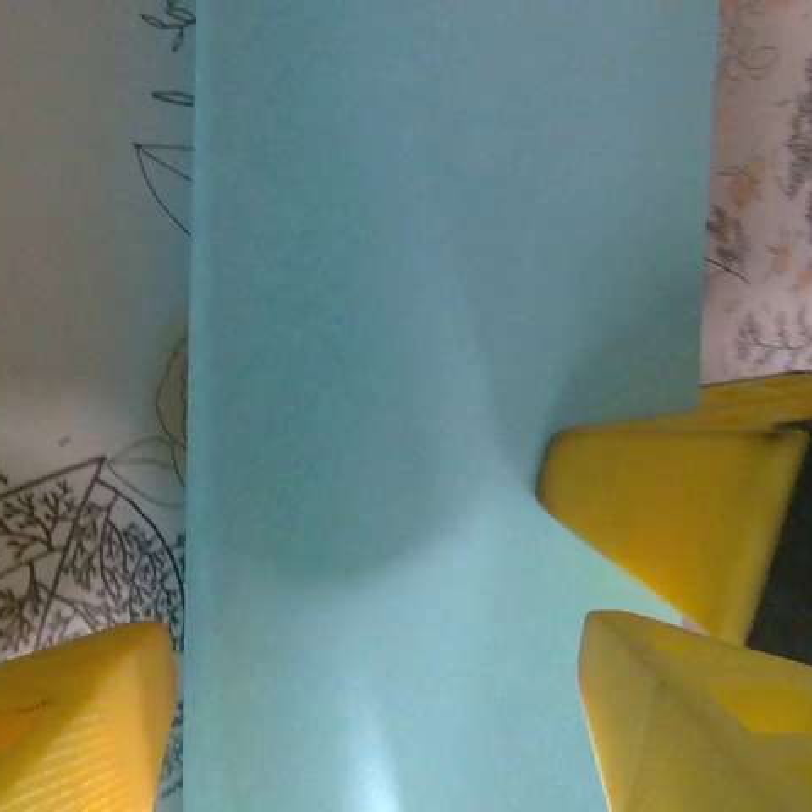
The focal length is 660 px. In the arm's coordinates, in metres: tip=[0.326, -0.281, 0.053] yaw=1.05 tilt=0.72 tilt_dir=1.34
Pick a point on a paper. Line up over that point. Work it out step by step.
Paper: at (444, 252)
Spot straight below the gripper: (283, 582)
Offset right in the picture ~ 0.031 m
Offset up in the picture ~ 0.054 m
Picture right, in the arm's axes = (cos(yaw), sin(yaw)) = (cos(1.05), sin(1.05)) = (0.498, 0.867)
Picture up, in the arm's axes = (-sin(yaw), cos(yaw)) = (-0.867, 0.498)
Move = offset right * picture right + offset up * picture up = 0.031 * (0.498, 0.867) + 0.054 * (-0.867, 0.498) = (-0.031, 0.054) m
Goal = tip + move = (0.326, -0.281) + (-0.031, 0.054) = (0.295, -0.227) m
Length of the move = sqrt((-0.031)**2 + 0.054**2) = 0.062 m
Lined up before moving (within 0.02 m)? 0.062 >= 0.02, so no
